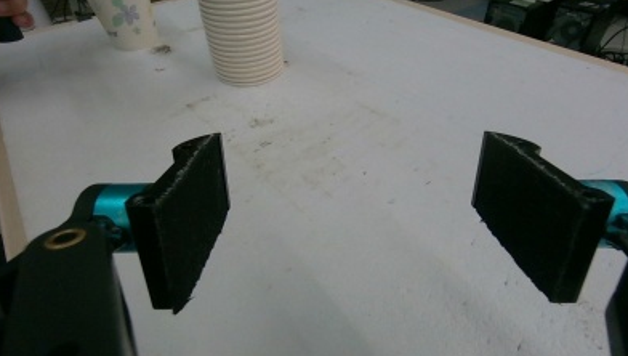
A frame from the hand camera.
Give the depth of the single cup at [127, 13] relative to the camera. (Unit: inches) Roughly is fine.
approx. 15 inches

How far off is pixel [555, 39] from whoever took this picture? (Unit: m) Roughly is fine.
approx. 1.41 meters

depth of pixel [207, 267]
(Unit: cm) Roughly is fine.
approx. 20 centimeters

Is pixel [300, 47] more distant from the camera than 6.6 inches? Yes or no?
yes

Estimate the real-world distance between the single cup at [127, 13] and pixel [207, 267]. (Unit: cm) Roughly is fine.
approx. 34 centimeters

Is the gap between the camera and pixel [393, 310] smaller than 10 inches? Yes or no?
yes

